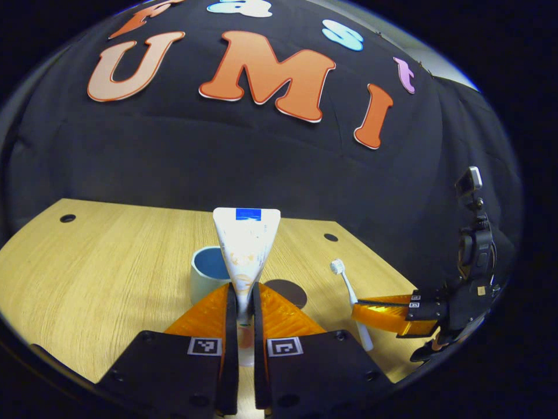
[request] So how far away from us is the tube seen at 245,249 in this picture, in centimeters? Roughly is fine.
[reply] about 13 centimeters
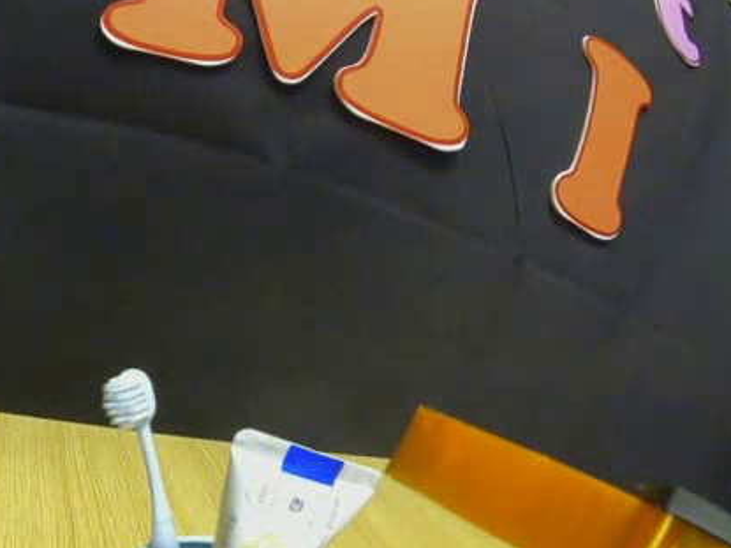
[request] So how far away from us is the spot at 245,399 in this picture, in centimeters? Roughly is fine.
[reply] about 56 centimeters
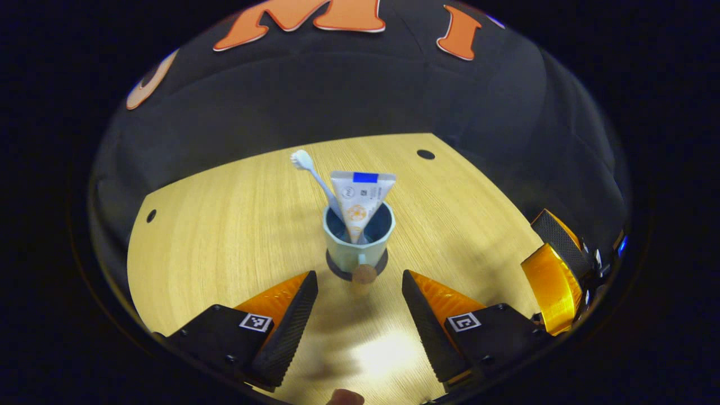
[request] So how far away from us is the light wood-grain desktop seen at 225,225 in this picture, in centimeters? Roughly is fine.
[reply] about 27 centimeters
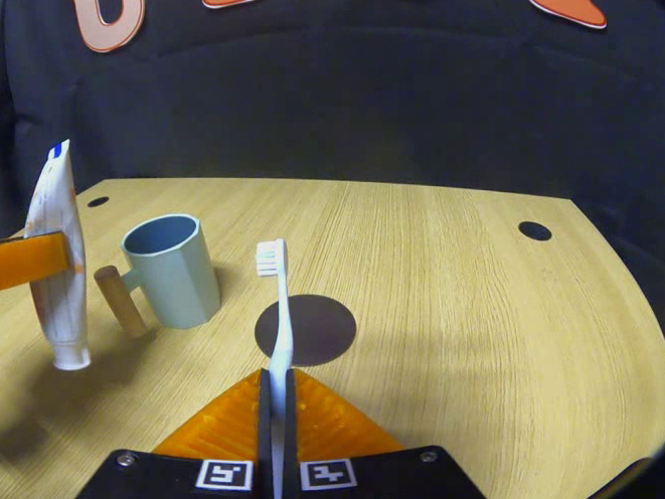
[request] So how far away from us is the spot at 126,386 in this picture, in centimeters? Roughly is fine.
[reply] about 20 centimeters
